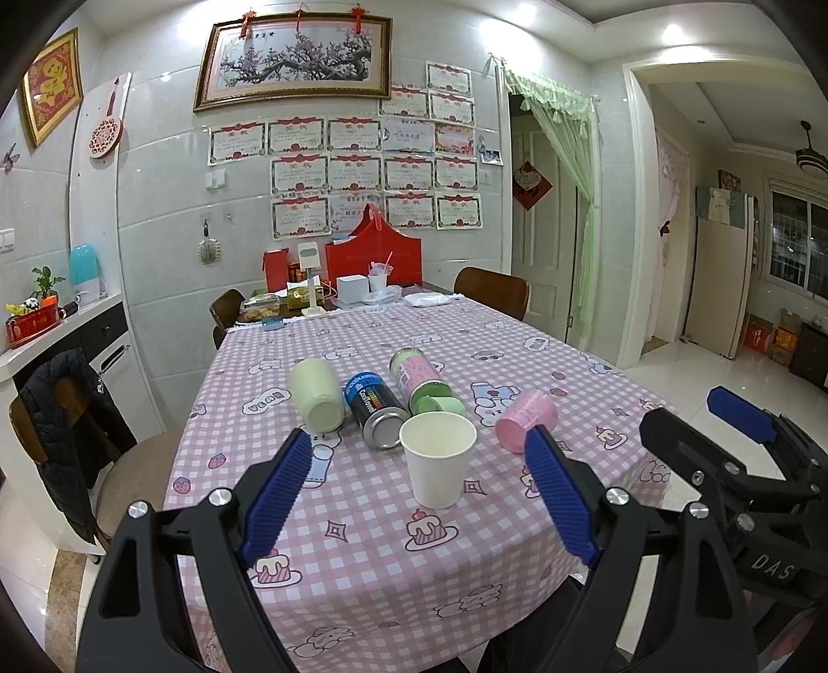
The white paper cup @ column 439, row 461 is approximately 6.1 cm in width.
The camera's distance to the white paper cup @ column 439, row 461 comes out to 26.8 cm.
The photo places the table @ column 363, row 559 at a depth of 24.4 cm.
